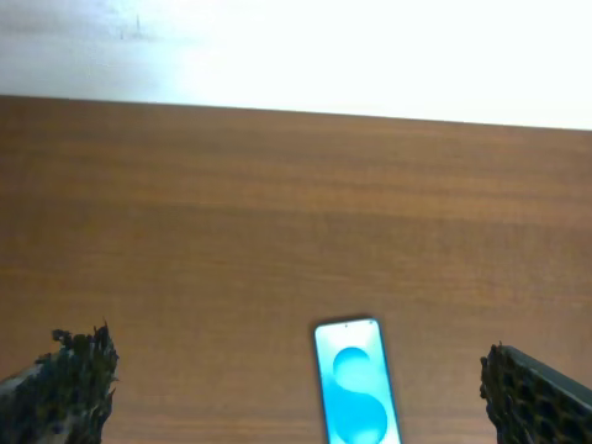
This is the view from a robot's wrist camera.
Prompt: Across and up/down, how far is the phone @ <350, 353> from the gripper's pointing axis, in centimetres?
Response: 4.8cm to the right and 24.9cm down.

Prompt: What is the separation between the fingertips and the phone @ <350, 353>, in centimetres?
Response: 36.3cm.

